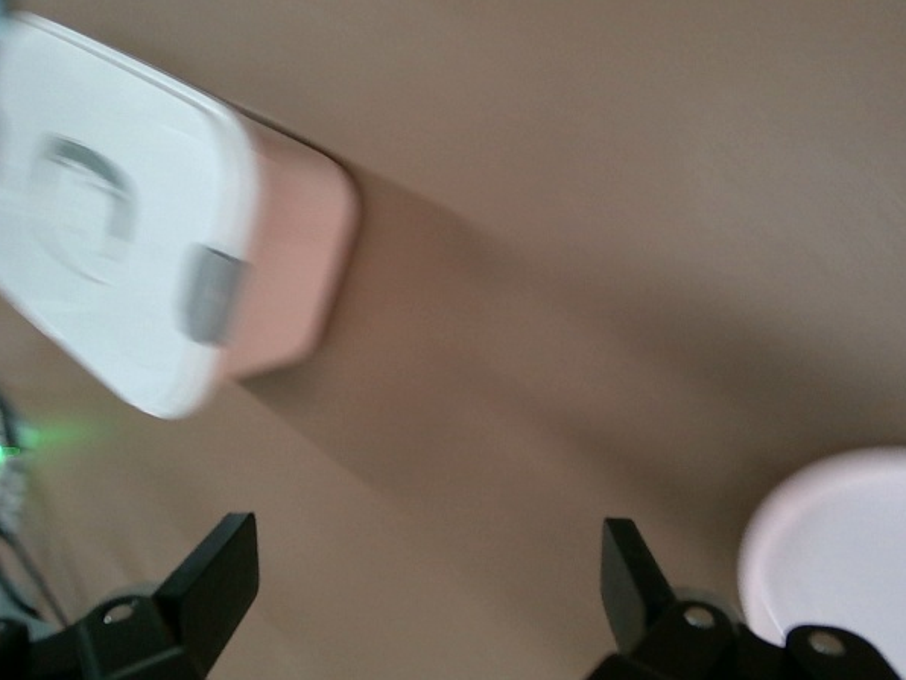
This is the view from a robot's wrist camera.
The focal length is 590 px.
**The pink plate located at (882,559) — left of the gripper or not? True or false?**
false

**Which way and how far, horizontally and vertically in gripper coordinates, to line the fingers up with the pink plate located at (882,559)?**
The gripper should go 258mm to the right and 107mm down.

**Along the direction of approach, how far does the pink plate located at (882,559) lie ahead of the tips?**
Looks like 173mm.

